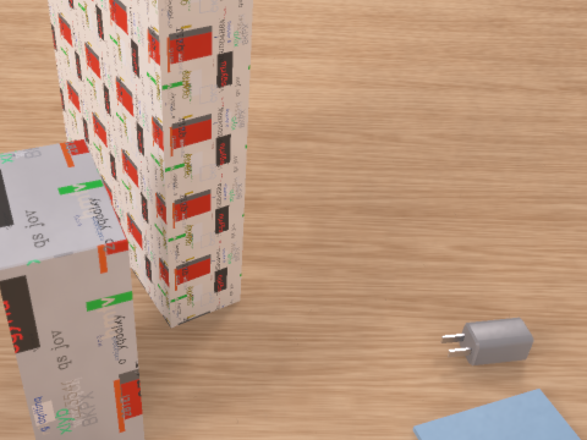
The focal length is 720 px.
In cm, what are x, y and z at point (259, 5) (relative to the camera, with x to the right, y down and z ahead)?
(-4.7, -30.2, 100.0)

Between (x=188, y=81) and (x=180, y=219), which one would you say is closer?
(x=188, y=81)

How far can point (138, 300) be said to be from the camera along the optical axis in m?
0.541

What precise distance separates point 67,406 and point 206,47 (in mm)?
214

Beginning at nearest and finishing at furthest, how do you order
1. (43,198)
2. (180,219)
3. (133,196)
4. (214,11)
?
(43,198)
(214,11)
(180,219)
(133,196)

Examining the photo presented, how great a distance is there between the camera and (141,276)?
1.799ft

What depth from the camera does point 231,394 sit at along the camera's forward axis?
0.482 metres

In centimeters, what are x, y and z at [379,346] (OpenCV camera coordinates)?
(6.2, 9.1, 52.5)

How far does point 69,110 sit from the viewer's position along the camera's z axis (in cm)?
58.7

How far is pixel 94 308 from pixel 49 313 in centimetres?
2.2

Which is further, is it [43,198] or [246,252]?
[246,252]

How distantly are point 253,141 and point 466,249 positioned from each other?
0.786 feet

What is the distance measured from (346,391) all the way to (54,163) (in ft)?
0.807

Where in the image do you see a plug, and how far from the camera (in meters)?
[492,341], 0.506 meters

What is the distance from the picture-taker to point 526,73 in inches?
34.90

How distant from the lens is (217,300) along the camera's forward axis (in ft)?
1.747

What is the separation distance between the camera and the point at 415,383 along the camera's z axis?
50.2cm

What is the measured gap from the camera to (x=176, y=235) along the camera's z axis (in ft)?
1.544

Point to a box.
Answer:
(155, 88)
